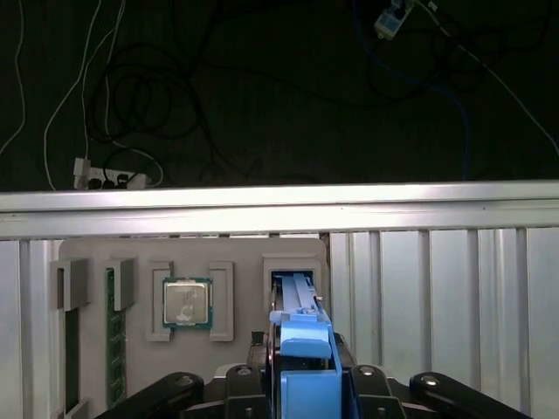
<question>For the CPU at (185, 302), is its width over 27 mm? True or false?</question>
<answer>true</answer>
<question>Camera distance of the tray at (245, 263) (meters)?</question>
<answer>Its depth is about 0.271 m.</answer>
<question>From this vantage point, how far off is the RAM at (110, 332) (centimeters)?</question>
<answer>Around 25.2 cm.</answer>
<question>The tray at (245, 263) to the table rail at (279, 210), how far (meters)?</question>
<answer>0.050 m</answer>
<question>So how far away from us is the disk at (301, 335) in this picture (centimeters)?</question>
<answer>Depth: 13.2 cm.</answer>
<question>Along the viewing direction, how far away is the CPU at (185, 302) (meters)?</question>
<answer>0.259 m or so.</answer>
